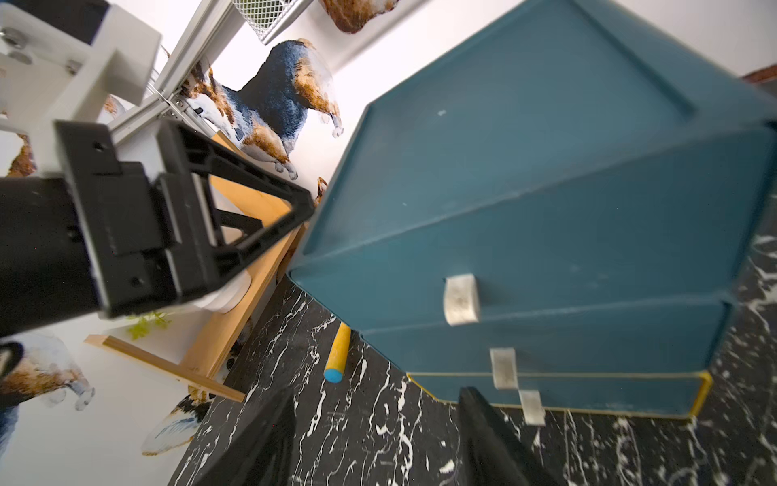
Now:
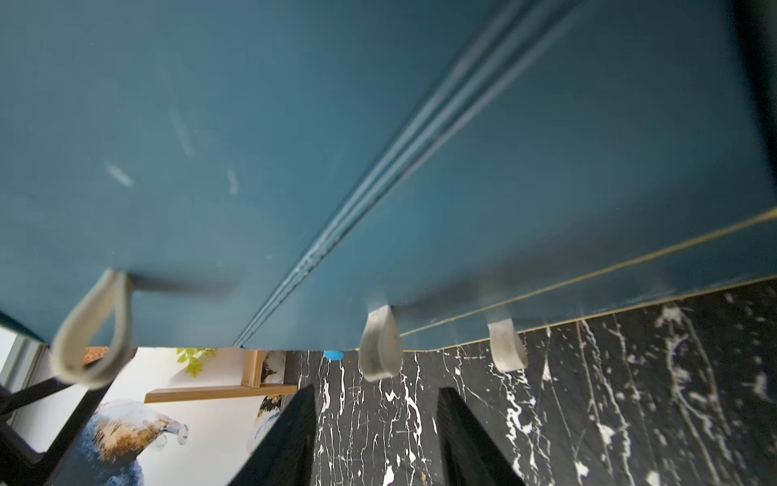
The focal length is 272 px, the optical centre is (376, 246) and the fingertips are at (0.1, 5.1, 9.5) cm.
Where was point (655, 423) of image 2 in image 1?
[604, 484]
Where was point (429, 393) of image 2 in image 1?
[428, 435]
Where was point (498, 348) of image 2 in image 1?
[529, 408]
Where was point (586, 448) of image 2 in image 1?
out of view
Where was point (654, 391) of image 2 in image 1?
[607, 466]
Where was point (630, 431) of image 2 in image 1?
out of view
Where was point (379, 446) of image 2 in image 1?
[355, 473]
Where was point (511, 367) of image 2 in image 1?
[535, 422]
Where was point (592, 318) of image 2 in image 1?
[575, 412]
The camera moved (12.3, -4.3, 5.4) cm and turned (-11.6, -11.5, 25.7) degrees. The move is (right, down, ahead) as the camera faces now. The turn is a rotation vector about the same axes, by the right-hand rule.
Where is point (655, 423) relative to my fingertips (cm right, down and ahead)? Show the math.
In image 1: (604, 484)
Lens distortion: small, but non-square pixels can throw off triangulation
Estimated depth ~ 11.6 cm
Right of the camera ~ 11.9 cm
Down from the camera ~ 7.0 cm
Offset = (right, down, depth) - fingertips = (11.9, 7.0, 11.6) - (0.1, 5.1, 9.5) = (11.8, 1.9, 2.1) cm
Would closing now pinch that exact spot? no
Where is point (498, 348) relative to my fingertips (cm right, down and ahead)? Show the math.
In image 1: (529, 408)
Lens distortion: small
Without the rotation = (529, 408) rotated by (11.6, 11.5, -25.7) degrees = (646, 263)
Disparity in x = 646 - 498 = 148 px
Pixels from centre = 646 - 376 = 270 px
Depth = (focal length * move right - pixels from centre * move ahead) / disparity = (272 * 12.3 - 270 * 5.4) / 148 = (3345.6 - 1458) / 148 = 1887.6 / 148 = 12.8 cm
Right of the camera ~ 5.8 cm
Down from the camera ~ 4.5 cm
Offset = (right, down, depth) - fingertips = (5.8, 4.5, 12.8) - (0.1, 5.1, 9.5) = (5.7, -0.6, 3.3) cm
Would closing now pinch that exact spot? no
